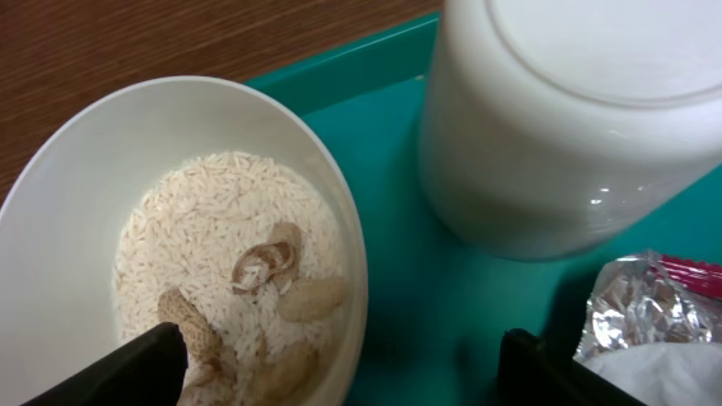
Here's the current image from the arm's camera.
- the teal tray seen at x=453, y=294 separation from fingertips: 5.7 centimeters
